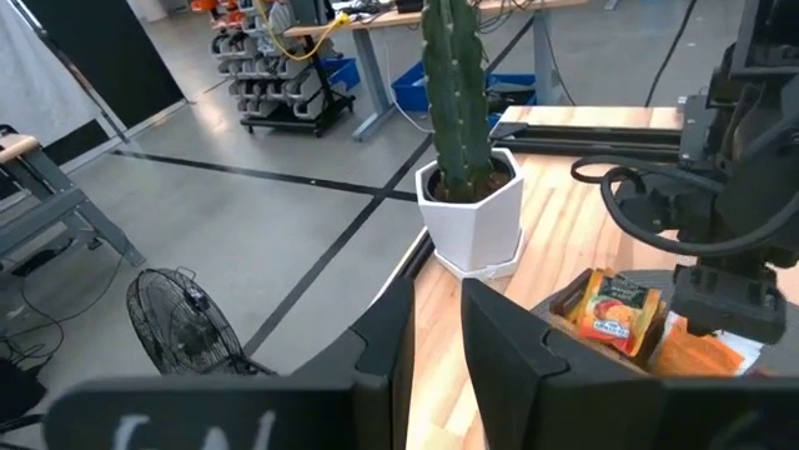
How much farther forward along the gripper's pointing direction is the large orange sachet at pixel (617, 308) than the fingertips? (in centimetres)

25.9 centimetres

left shift needed to align gripper with the large orange sachet at pixel (617, 308)? Reply YES or NO.

NO

In the gripper's frame of reference, is the large orange sachet at pixel (617, 308) up or down from the jaws' axis, and how much? (in centimetres)

15.8 centimetres down

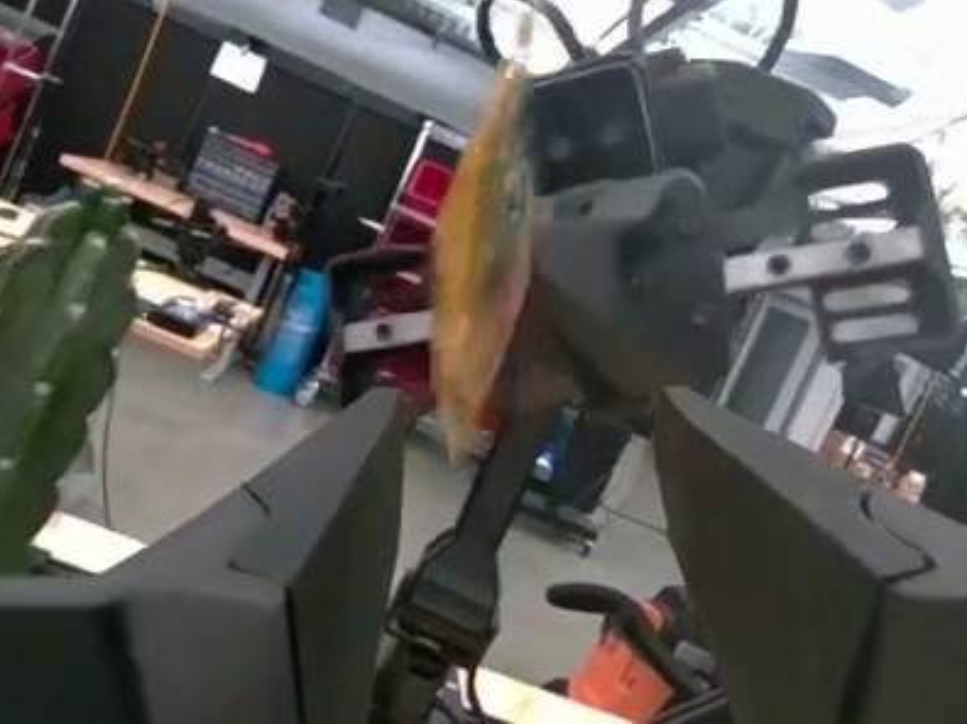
How much farther forward along the gripper's pointing direction is the green cactus at pixel (28, 373) than the fingertips? (in centimetres)

17.0 centimetres

left shift needed to align gripper with the green cactus at pixel (28, 373)? Reply YES or NO.

YES

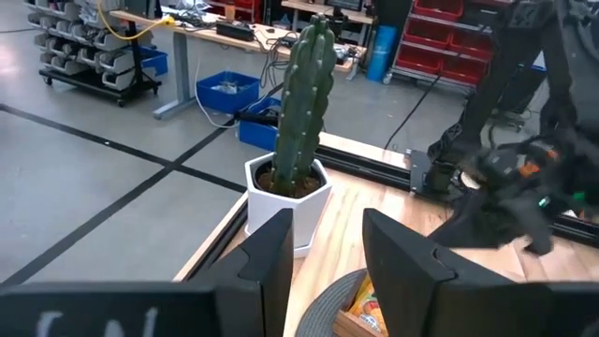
How much farther forward along the gripper's pointing direction is the green cactus at pixel (309, 73) than the fingertips? (in centimetres)

28.8 centimetres

